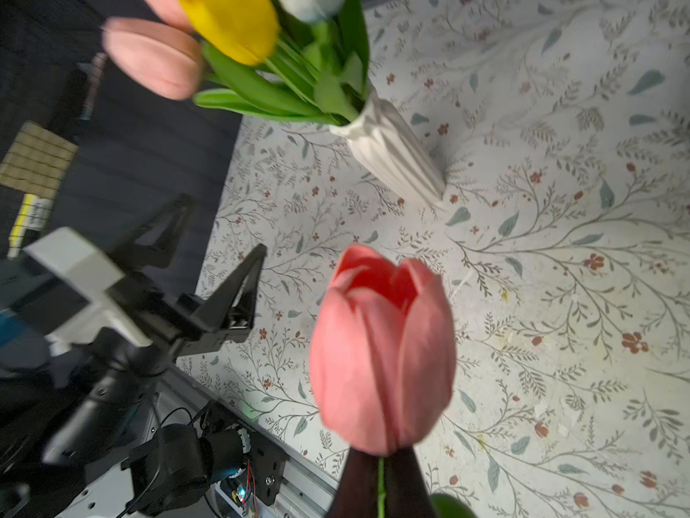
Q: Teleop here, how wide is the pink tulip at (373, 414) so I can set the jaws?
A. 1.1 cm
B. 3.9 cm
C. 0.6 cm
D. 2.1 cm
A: B
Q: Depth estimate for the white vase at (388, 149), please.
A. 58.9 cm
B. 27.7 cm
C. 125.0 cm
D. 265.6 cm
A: B
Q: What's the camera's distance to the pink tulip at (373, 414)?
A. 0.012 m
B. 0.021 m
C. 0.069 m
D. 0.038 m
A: C
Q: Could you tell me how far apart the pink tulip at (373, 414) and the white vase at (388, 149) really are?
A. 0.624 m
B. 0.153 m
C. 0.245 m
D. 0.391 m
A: C
